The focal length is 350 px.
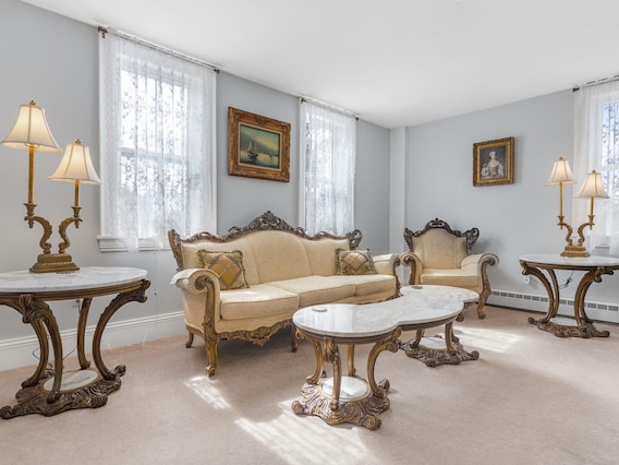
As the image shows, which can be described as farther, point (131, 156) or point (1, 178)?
point (131, 156)

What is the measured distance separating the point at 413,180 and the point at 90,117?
4.28 meters

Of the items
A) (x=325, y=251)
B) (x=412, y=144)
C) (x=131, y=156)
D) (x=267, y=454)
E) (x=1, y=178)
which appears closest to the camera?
(x=267, y=454)

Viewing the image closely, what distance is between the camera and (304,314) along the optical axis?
2130 mm

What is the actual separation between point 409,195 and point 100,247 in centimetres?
427

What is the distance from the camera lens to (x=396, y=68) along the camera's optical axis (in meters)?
3.46

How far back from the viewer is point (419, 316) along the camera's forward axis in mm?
2138

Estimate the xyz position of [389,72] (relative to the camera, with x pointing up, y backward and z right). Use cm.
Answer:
(165, -357, 83)

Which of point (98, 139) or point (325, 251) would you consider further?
point (325, 251)

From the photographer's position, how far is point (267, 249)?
350 centimetres

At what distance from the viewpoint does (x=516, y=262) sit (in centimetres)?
437

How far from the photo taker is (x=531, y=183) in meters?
4.25

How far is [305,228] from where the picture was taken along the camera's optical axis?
4.31 m

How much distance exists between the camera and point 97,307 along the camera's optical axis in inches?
112

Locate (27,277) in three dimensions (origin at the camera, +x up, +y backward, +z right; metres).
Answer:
(-0.25, -1.97, -1.57)

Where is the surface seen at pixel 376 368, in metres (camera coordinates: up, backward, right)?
(-0.97, -2.47, 0.48)

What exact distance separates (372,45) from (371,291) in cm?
227

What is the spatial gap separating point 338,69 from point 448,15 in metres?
1.20

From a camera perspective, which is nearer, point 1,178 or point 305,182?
point 1,178

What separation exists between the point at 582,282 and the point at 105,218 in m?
4.38

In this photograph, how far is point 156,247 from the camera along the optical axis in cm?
314

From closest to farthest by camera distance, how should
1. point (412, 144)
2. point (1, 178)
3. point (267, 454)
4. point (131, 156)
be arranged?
point (267, 454)
point (1, 178)
point (131, 156)
point (412, 144)

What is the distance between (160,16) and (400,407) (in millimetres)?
3169
